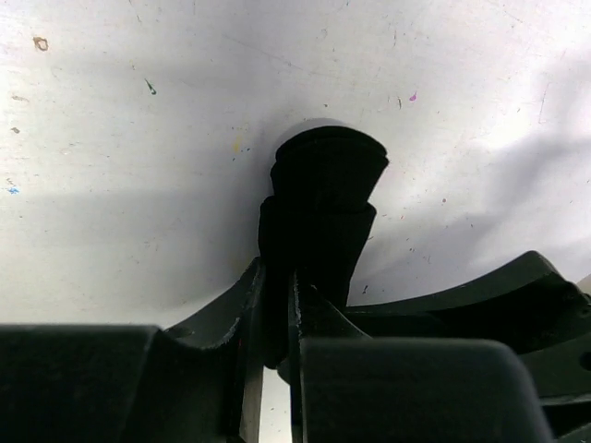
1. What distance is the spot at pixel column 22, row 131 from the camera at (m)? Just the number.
0.09
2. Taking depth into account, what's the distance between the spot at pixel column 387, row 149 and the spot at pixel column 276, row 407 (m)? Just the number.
0.17
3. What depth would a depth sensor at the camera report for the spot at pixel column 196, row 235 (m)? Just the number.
0.13
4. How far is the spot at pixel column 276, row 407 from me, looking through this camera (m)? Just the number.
0.23
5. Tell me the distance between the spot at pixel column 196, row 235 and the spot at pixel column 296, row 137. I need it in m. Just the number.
0.05
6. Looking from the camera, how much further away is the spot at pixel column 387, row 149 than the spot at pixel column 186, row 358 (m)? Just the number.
0.11
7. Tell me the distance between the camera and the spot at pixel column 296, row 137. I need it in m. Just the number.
0.13
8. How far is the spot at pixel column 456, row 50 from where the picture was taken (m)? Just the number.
0.14
